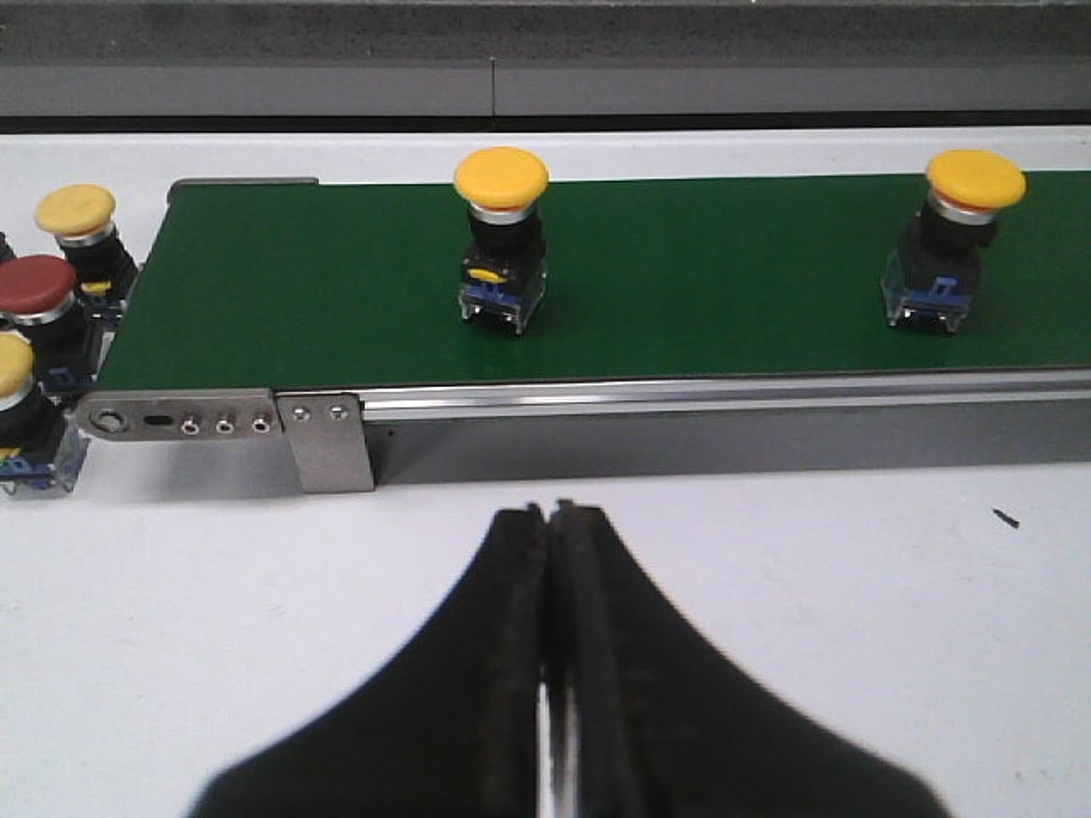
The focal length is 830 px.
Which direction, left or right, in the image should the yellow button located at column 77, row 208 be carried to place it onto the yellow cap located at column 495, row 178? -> Right.
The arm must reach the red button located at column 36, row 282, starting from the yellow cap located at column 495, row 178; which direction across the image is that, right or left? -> Left.
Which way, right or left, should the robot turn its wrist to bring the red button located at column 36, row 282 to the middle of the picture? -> Left.
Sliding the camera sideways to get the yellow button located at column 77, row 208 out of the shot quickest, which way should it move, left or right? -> Right.
